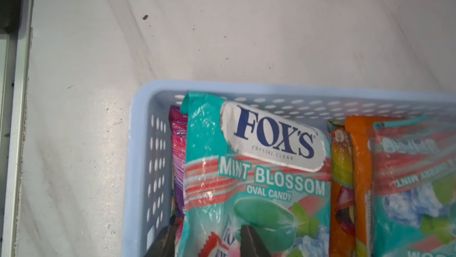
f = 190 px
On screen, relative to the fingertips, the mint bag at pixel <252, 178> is higher.
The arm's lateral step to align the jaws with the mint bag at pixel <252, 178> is 2.9 cm right.
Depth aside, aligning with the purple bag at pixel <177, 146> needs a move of 2.4 cm left and 1.0 cm up.
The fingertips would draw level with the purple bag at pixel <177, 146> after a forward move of 6.3 cm.
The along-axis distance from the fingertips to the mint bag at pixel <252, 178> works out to 3.8 cm.
